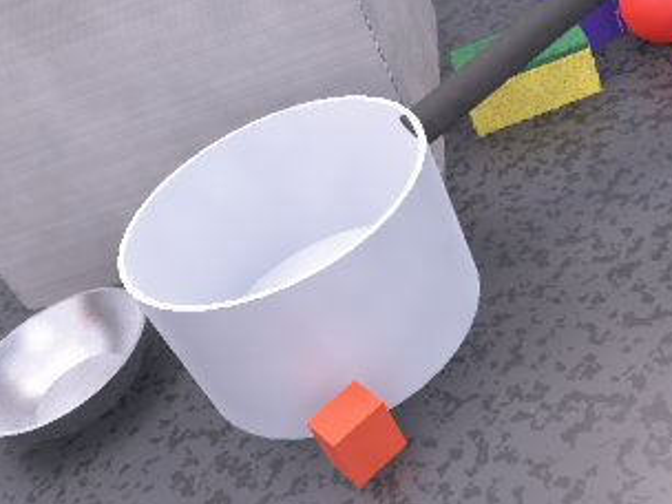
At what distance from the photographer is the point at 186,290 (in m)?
0.567

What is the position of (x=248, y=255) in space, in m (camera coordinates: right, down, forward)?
(-0.053, 0.002, 0.605)

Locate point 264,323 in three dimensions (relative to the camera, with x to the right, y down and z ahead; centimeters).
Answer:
(-3.2, 3.2, 44.6)

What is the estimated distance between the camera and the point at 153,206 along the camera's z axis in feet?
1.807

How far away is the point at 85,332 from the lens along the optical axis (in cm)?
62.8

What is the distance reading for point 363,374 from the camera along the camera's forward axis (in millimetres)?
472

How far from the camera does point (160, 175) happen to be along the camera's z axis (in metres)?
0.628

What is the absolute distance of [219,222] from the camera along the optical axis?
0.587 metres

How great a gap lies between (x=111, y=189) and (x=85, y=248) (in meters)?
0.055

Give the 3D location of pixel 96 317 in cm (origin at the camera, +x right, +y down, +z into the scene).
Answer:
(-14.9, 4.0, 62.6)

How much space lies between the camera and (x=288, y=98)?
58.7 centimetres

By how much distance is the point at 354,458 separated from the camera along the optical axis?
0.450m

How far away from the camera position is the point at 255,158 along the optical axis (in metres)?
0.583

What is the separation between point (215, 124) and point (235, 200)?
0.050m
